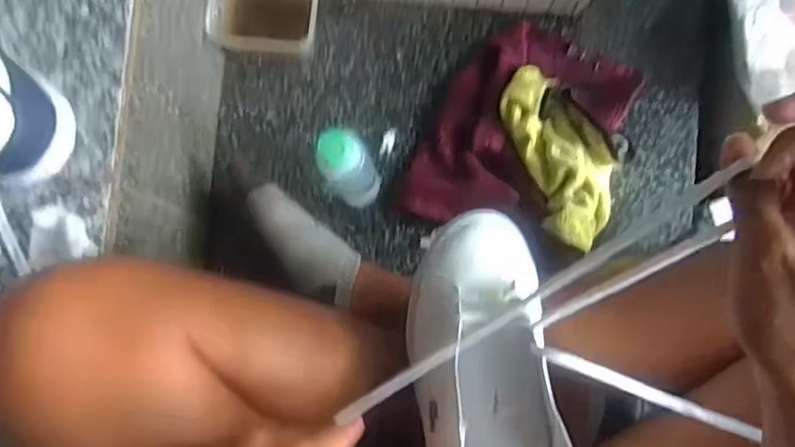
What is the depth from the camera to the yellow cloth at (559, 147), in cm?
59.2
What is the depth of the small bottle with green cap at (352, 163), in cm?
56.4
